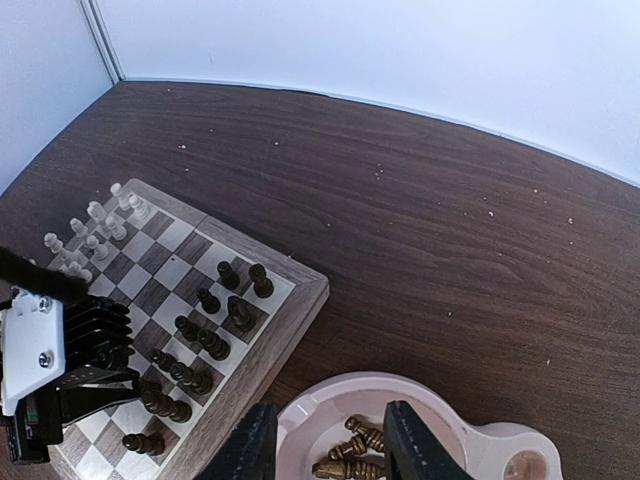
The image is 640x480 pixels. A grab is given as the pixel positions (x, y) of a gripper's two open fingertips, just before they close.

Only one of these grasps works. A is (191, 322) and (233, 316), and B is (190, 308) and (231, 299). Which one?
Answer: B

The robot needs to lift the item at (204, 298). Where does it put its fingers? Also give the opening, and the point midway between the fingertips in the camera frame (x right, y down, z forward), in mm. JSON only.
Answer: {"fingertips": [[207, 322], [212, 288]], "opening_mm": 31, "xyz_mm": [-94, 56, 264]}

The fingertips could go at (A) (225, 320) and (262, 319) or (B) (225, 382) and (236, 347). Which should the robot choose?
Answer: A

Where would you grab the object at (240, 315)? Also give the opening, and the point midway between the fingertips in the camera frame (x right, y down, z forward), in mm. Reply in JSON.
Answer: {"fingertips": [[222, 315], [267, 321]], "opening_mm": 37, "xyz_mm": [-62, 63, 254]}

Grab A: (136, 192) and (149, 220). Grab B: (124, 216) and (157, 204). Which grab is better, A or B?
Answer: B

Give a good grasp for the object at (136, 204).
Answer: [[128, 212], [154, 206]]

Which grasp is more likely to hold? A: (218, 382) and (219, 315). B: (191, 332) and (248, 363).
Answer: B

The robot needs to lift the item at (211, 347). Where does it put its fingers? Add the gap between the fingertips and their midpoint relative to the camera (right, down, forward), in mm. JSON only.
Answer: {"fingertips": [[216, 367], [219, 329]], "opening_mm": 31, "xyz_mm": [-80, 84, 239]}

